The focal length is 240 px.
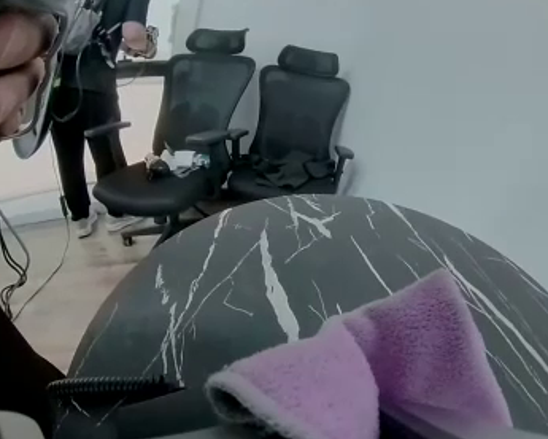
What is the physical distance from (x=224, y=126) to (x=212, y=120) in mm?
82

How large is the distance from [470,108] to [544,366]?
74.5cm

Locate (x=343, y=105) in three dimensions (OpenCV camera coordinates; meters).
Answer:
(0.374, -0.694, 1.405)

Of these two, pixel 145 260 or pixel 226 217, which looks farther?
pixel 226 217

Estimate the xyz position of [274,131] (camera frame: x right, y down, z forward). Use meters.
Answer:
(-0.014, -0.503, 1.437)

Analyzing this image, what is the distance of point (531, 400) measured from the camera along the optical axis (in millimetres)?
117

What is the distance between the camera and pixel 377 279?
0.297 m

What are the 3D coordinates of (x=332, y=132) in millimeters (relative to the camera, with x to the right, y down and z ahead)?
(321, -522, 1422)

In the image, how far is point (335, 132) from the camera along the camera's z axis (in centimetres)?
150.4

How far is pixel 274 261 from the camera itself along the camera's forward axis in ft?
1.045

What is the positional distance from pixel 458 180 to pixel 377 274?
0.567 meters

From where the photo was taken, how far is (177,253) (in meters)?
0.322

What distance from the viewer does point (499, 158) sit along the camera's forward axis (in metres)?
0.477

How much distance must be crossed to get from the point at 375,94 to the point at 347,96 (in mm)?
272

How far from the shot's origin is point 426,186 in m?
0.756

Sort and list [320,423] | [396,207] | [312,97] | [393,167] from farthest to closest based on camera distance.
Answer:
[312,97] → [393,167] → [396,207] → [320,423]

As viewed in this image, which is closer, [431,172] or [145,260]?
[145,260]

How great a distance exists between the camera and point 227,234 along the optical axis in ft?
1.193

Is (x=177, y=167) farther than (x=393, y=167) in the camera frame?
Yes

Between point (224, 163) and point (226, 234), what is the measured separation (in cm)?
89.9

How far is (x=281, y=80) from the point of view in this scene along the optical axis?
1379 millimetres

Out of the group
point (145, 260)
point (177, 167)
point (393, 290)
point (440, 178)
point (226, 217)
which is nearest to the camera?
point (393, 290)

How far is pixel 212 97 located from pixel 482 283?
137.7 cm
